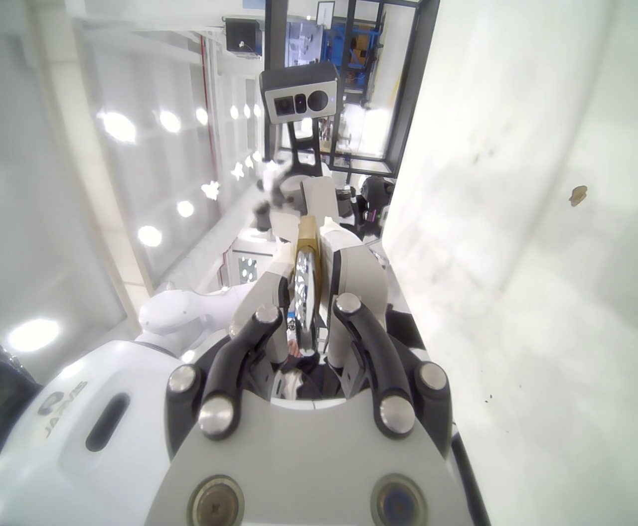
Prompt: Compute the depth of pixel (211, 28) in camera coordinates. (Unit: cm) Round it. Return JSON.
Response: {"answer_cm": 369}

Prompt: What's the camera depth reading for the chrome shackle at (304, 295), in cm? Round it. Return JSON.
Response: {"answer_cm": 11}

Prompt: Figure out the depth difference between pixel (197, 281) and the closer pixel (480, 8)
(Unit: cm) Round it. Return JSON.
Response: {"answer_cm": 433}

Prompt: depth check: pixel (523, 424) vs pixel (141, 375), which is farther
Return JSON.
Response: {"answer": "pixel (141, 375)"}

Prompt: For this image, determine the depth of pixel (166, 257). (Unit: cm) Round it. Return JSON.
Response: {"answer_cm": 428}

